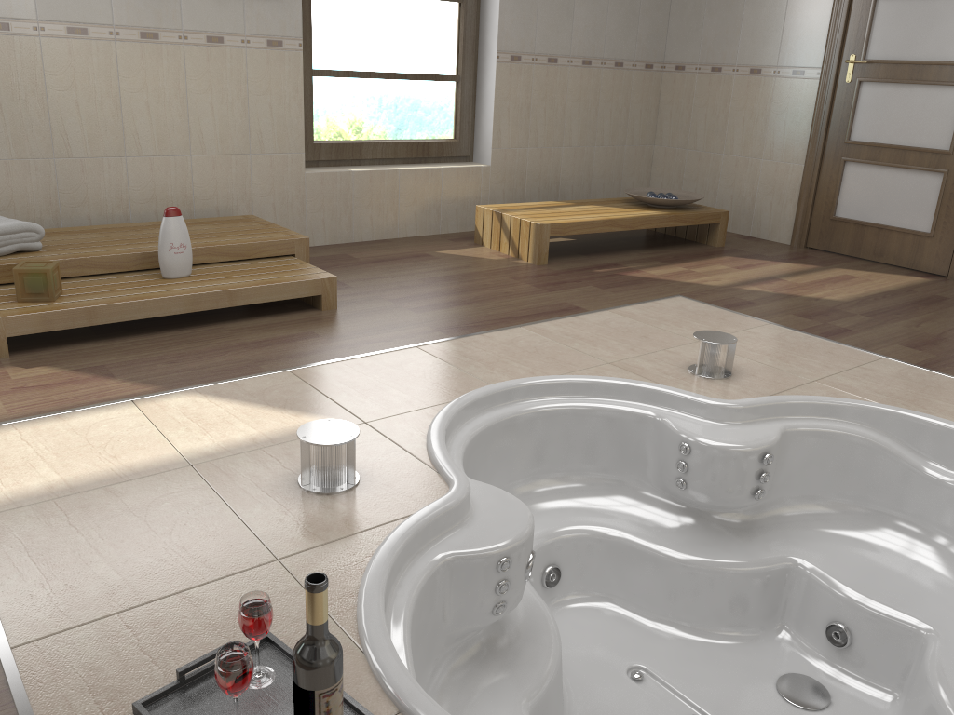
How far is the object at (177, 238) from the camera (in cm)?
320.1
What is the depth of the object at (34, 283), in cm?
287.0
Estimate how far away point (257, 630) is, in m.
1.306
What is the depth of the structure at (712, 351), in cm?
289.4
